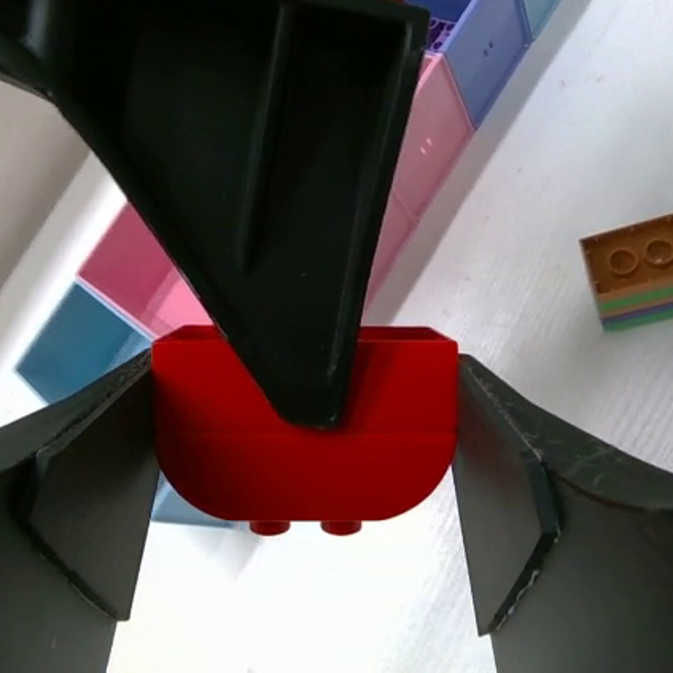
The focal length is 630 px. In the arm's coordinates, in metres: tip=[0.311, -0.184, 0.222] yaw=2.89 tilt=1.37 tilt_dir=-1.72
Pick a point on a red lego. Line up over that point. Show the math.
Red lego: pixel (382, 443)
Spot straight below the gripper: (307, 367)
Gap right in the image: about 0.020 m
Gap up in the image: about -0.020 m
Image right, in the arm's axes = (cos(yaw), sin(yaw)) = (cos(2.89), sin(2.89)) = (-0.969, 0.249)
Image up, in the arm's axes = (-sin(yaw), cos(yaw)) = (-0.249, -0.969)
Move = gap right * image right + gap up * image up = 0.020 * (-0.969, 0.249) + (-0.020) * (-0.249, -0.969) = (-0.014, 0.024) m
Goal = tip + move = (0.311, -0.184) + (-0.014, 0.024) = (0.297, -0.160) m
Distance to move = sqrt((-0.014)^2 + 0.024^2) = 0.028 m
Lined up already (within 0.02 m)? 0.028 >= 0.02, so no
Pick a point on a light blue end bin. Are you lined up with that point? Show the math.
Light blue end bin: pixel (78, 355)
Spot straight below the gripper: (307, 367)
Gap right in the image: about -0.278 m
Gap up in the image: about 0.109 m
Image right, in the arm's axes = (cos(yaw), sin(yaw)) = (cos(2.89), sin(2.89)) = (-0.969, 0.249)
Image up, in the arm's axes = (-sin(yaw), cos(yaw)) = (-0.249, -0.969)
Move = gap right * image right + gap up * image up = -0.278 * (-0.969, 0.249) + 0.109 * (-0.249, -0.969) = (0.242, -0.175) m
Goal = tip + move = (0.311, -0.184) + (0.242, -0.175) = (0.553, -0.359) m
Distance to move = sqrt(0.242^2 + (-0.175)^2) = 0.299 m
Lined up (within 0.02 m)? 0.299 >= 0.02, so no
